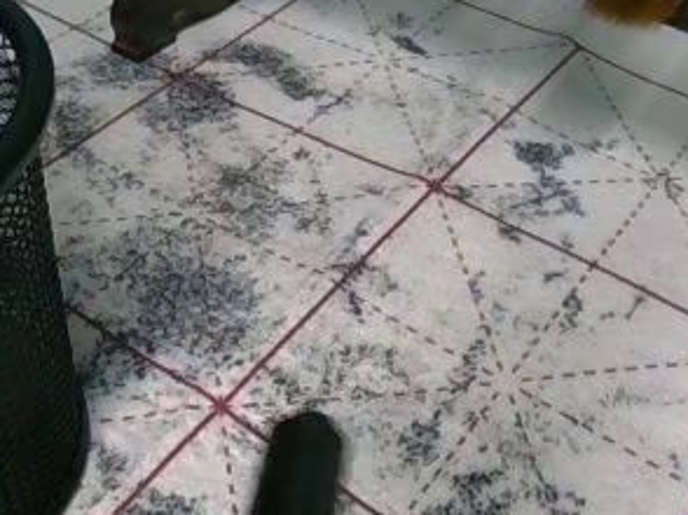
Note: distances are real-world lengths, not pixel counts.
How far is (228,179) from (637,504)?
0.474ft

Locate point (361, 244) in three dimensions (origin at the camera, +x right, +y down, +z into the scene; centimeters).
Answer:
(0.4, -0.3, 26.3)

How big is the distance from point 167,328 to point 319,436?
0.052 meters

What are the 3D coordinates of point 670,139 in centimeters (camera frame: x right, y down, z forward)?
(10.2, -3.6, 31.2)

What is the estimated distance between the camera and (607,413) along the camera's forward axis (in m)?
0.229

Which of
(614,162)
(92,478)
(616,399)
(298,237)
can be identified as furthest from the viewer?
(614,162)

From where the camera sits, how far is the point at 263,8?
351 mm

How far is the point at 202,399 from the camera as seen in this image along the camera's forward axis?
219 millimetres

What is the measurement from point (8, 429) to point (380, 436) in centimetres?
8.9

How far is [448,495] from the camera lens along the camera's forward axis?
20.8 cm

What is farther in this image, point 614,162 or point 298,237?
point 614,162

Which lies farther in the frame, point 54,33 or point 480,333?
point 54,33

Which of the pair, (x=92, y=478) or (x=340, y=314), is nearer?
(x=92, y=478)

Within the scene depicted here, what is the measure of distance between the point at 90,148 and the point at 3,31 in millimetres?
130

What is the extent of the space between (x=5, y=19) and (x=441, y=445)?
132mm

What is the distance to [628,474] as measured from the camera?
0.217 metres

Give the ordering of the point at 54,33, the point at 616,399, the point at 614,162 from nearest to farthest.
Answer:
the point at 616,399 < the point at 614,162 < the point at 54,33

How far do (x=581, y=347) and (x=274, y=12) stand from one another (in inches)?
6.99

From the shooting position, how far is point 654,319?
9.95 inches

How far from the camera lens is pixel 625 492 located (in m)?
0.213

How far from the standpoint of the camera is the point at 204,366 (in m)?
0.226

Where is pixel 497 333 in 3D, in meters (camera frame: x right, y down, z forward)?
(0.039, 0.020, 0.244)

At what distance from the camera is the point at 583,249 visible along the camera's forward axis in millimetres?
270
